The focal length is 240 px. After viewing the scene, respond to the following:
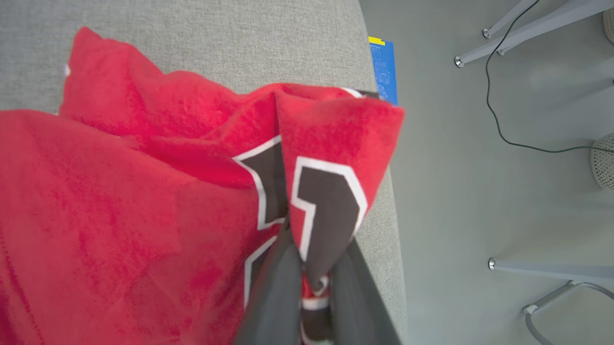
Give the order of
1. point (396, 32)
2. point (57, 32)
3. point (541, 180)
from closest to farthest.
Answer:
point (57, 32) < point (396, 32) < point (541, 180)

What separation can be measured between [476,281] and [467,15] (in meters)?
1.196

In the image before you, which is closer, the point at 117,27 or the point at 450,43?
the point at 117,27

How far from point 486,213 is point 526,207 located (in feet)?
0.799

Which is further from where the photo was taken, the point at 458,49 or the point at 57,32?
the point at 458,49

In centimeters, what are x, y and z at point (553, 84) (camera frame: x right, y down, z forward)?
(130.2, -46.1, 116.9)

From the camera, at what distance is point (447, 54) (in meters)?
1.021

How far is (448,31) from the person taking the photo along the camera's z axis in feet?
3.377

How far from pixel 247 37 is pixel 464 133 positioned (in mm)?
1099

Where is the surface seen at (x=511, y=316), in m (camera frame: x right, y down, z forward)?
(0.896, 0.629, 0.978)

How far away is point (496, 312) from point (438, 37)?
120.4 cm

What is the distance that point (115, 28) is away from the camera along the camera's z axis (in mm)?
154

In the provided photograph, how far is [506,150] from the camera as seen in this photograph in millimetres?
1054

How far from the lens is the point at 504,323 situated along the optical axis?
3.194 feet

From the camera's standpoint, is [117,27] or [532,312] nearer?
[117,27]

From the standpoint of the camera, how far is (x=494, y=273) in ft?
3.147

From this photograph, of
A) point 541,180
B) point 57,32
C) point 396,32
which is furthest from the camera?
point 541,180

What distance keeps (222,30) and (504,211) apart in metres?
1.303

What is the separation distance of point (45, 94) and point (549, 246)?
5.351 ft

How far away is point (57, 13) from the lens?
0.143 metres

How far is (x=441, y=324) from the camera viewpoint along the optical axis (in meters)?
0.857

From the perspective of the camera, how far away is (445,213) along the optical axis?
91.8 centimetres

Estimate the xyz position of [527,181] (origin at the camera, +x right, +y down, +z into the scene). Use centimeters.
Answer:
(102.9, 4.6, 105.9)
